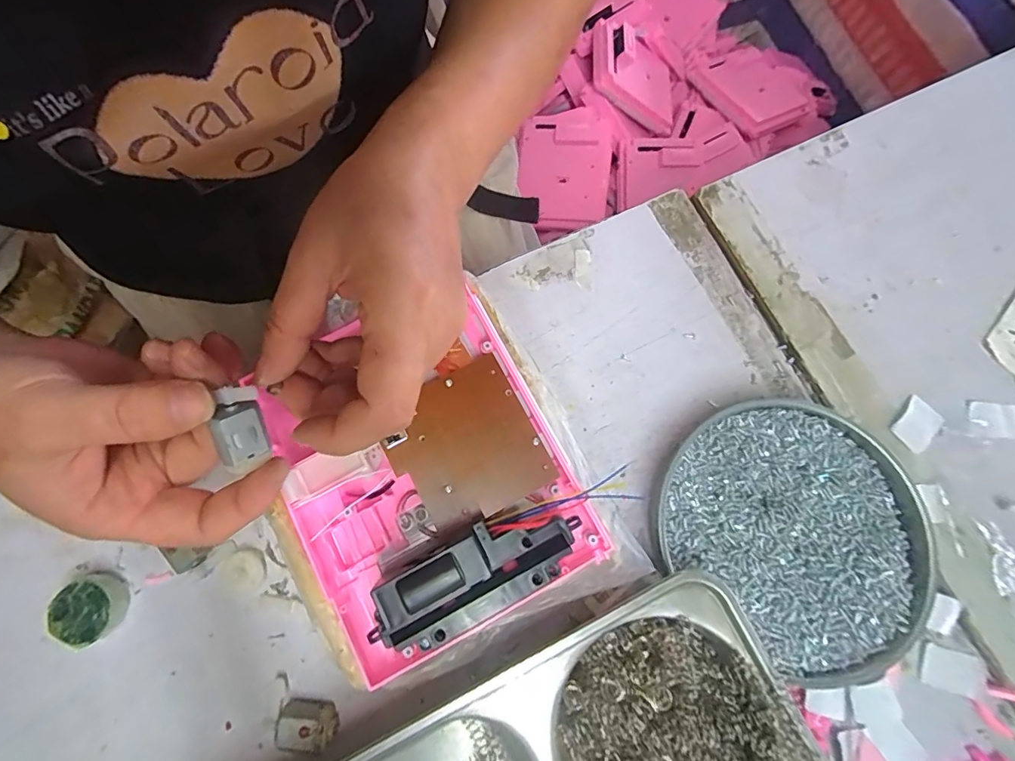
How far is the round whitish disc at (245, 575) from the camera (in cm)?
27.4
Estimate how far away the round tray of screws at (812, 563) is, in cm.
26.5
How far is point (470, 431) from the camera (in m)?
0.250
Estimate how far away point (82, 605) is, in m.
0.257
